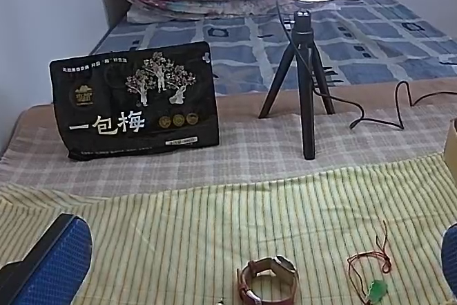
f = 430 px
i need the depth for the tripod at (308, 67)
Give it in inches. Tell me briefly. Close to 23.3in.
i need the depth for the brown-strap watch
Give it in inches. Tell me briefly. Close to 15.0in.
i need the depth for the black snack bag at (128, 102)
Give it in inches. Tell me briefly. Close to 22.7in.
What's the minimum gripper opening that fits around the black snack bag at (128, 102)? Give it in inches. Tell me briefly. Somewhere near 5.7in.
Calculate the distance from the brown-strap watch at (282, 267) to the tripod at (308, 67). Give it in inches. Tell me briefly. Just about 11.7in.
